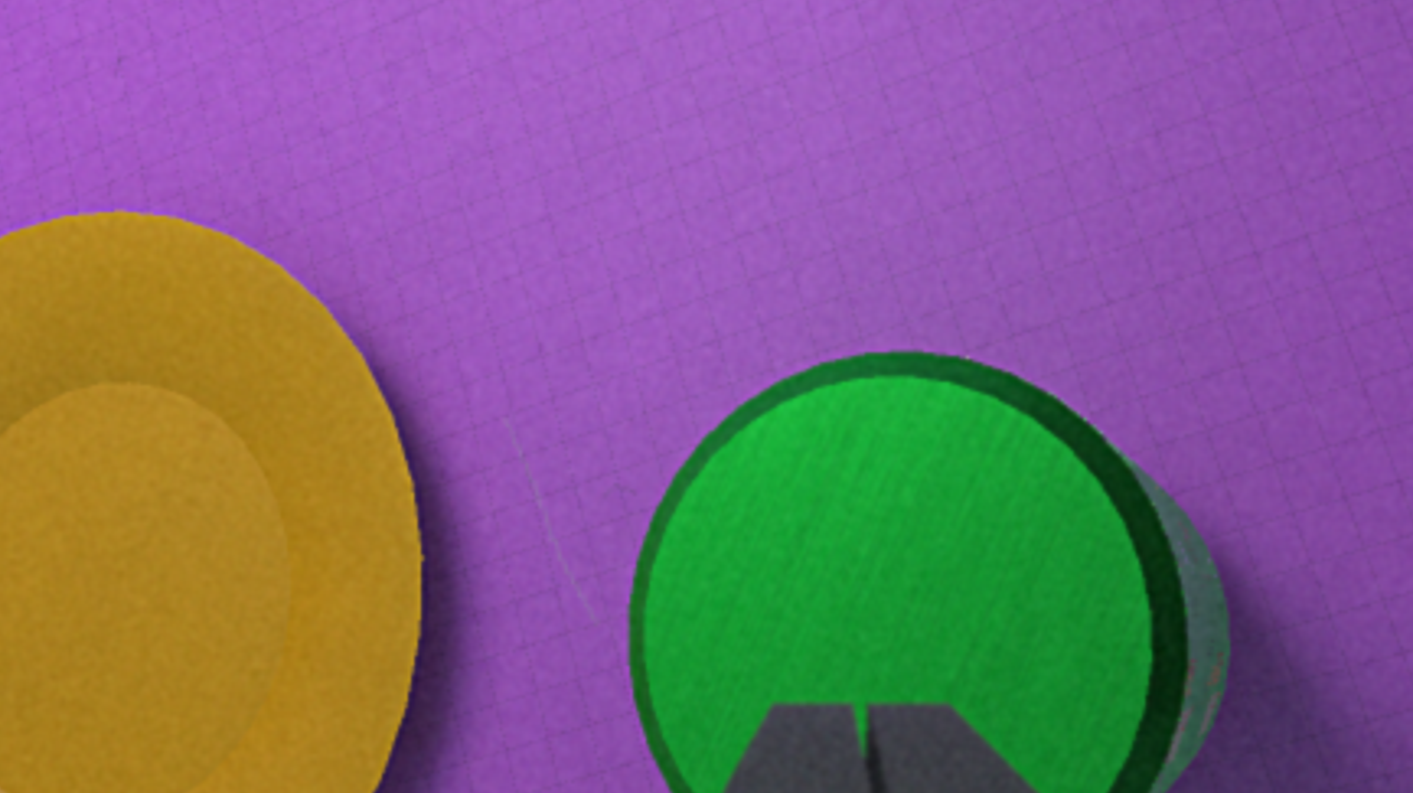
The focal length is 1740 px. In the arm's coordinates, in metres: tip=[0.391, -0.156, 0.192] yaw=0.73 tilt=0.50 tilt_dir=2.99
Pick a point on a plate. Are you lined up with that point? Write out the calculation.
Plate: at (89, 611)
Where the gripper would land: (1073, 690)
Offset right in the picture ~ -0.229 m
Offset up in the picture ~ 0.013 m
Picture right, in the arm's axes = (cos(yaw), sin(yaw)) = (cos(0.73), sin(0.73)) = (0.745, 0.667)
Picture up, in the arm's axes = (-sin(yaw), cos(yaw)) = (-0.667, 0.745)
Move = offset right * picture right + offset up * picture up = -0.229 * (0.745, 0.667) + 0.013 * (-0.667, 0.745) = (-0.179, -0.143) m
Goal = tip + move = (0.391, -0.156) + (-0.179, -0.143) = (0.212, -0.299) m
Distance to move = sqrt((-0.179)**2 + (-0.143)**2) = 0.229 m
Lined up (within 0.02 m)? 0.229 >= 0.02, so no
